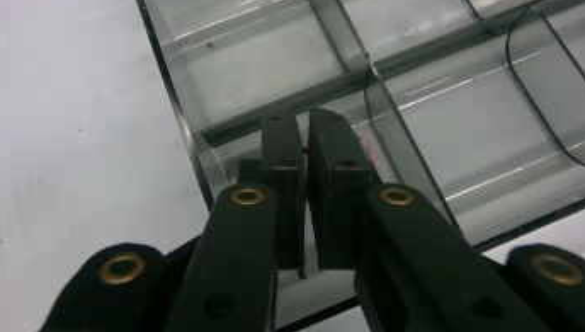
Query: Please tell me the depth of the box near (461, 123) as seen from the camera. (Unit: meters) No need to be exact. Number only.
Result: 0.14
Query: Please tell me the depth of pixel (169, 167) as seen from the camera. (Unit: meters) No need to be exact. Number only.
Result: 0.14
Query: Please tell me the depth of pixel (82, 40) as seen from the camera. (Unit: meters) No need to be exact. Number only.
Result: 0.15
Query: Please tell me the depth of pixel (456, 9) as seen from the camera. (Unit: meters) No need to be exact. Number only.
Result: 0.15
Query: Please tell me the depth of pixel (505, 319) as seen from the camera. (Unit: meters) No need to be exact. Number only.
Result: 0.05
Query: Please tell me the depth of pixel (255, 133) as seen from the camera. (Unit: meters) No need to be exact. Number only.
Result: 0.14
